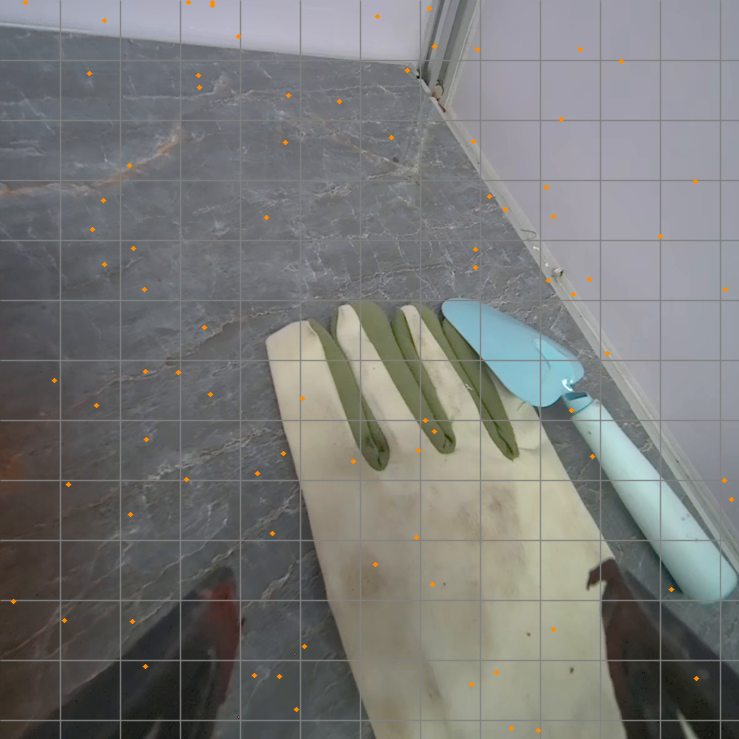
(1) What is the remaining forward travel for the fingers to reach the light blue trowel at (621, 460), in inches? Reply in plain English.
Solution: 4 inches in the pointing direction.
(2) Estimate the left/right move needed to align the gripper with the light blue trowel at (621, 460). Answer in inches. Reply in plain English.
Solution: Approximately 4 inches right.
